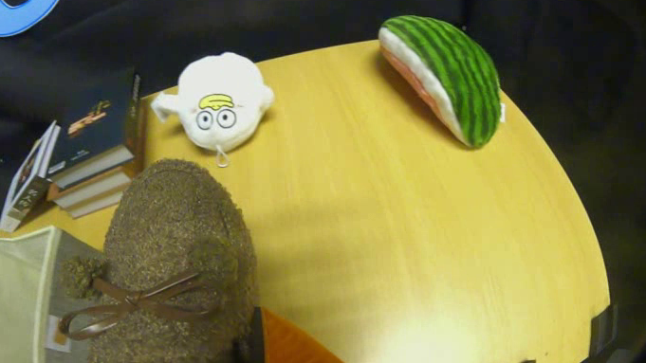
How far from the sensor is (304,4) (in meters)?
0.641

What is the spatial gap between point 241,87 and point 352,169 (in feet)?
0.717

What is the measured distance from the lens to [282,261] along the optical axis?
0.368 m

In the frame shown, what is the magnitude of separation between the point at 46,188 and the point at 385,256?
56.5cm

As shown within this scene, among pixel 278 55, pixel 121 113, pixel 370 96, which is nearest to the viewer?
pixel 121 113

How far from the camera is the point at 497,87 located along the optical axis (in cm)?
35.7

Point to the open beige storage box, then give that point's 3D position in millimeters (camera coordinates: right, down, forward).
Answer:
(7, 322), at (-413, 232, 211)

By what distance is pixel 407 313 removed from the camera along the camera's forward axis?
31.3 centimetres

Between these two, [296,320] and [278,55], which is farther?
[278,55]

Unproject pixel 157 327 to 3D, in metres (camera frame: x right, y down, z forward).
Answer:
(-0.056, 0.061, 0.088)

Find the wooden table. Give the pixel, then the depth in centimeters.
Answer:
(410, 232), 37.2 centimeters

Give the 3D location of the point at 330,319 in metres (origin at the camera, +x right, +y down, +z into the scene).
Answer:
(0.016, 0.176, 0.318)

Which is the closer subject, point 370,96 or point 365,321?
point 365,321

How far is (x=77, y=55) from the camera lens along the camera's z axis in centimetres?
53.6

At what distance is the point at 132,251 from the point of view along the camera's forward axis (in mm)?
110

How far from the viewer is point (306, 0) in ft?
2.079

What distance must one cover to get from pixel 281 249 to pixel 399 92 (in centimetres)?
37.0

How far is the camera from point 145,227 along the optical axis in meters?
0.119

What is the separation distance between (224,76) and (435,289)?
452 millimetres
